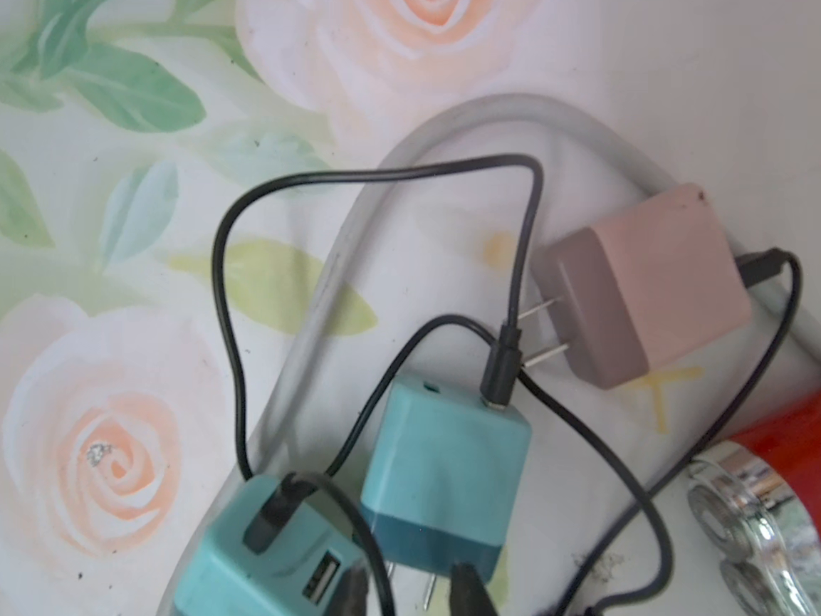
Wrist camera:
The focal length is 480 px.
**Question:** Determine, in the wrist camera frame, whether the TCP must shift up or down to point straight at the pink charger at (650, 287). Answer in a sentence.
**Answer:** Per the wrist feed, pointing the jaws at the pink charger at (650, 287) needs a move up.

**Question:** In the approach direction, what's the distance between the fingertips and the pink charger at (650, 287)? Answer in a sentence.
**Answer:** The pink charger at (650, 287) lies ahead of the gripper tips, along the gripper axis, by 5.2 centimetres.

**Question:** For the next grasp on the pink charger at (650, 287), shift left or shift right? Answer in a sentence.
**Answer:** To line up with the pink charger at (650, 287), the gripper must shift right.

